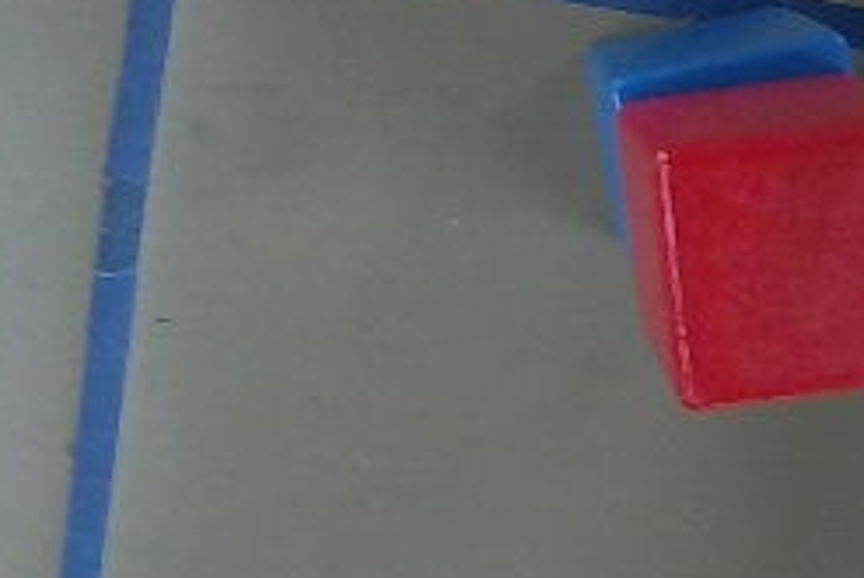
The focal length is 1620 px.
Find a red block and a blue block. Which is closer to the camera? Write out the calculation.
Red block: pixel (781, 197), depth ~ 28.6 cm
Blue block: pixel (764, 43), depth ~ 33.5 cm
Compare the depths: 28.6 < 33.5
Answer: red block
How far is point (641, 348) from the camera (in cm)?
39.3
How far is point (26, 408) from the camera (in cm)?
39.0
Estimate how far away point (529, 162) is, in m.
0.381
